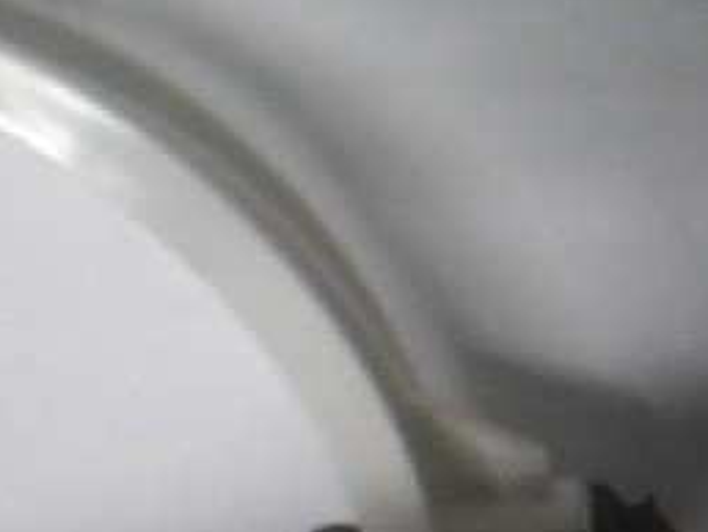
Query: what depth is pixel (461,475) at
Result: The camera is 113 millimeters from pixel (461,475).
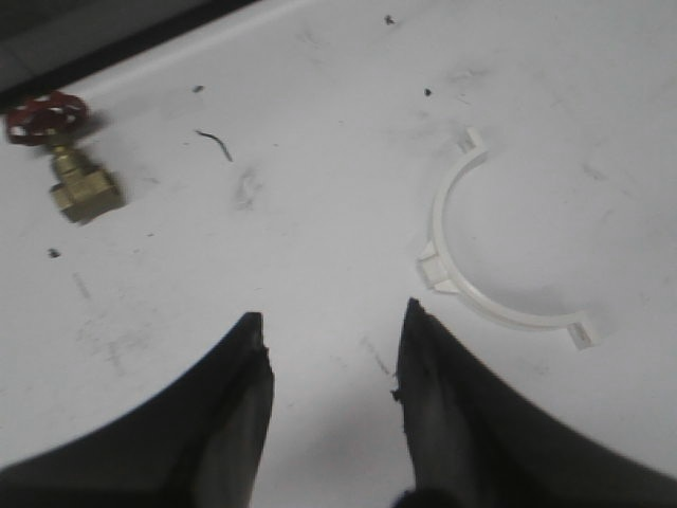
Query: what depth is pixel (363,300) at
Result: The camera is 319 millimeters from pixel (363,300).
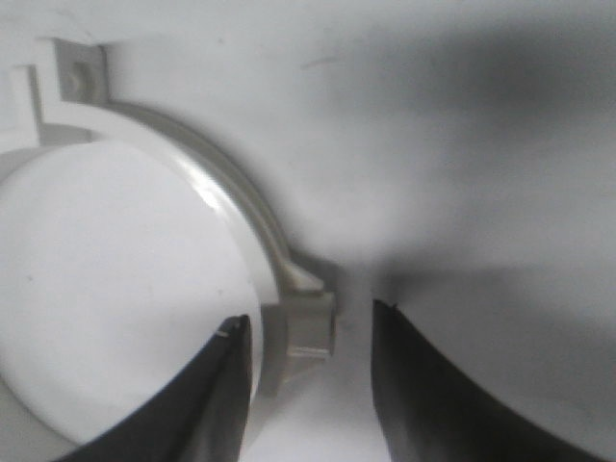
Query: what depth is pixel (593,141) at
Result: The camera is 123 millimeters from pixel (593,141).
